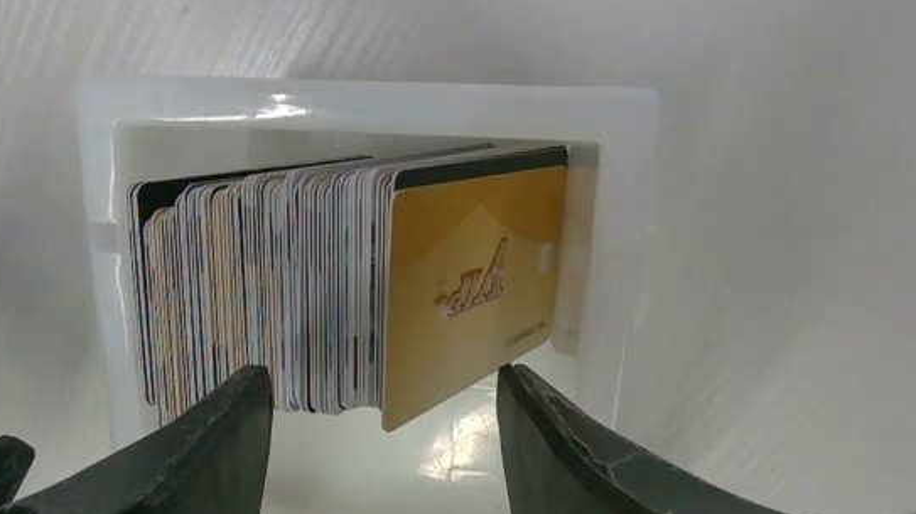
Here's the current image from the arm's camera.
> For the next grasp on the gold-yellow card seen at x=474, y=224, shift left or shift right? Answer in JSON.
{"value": "right"}
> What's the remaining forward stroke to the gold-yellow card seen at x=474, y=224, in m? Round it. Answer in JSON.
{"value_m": 0.04}
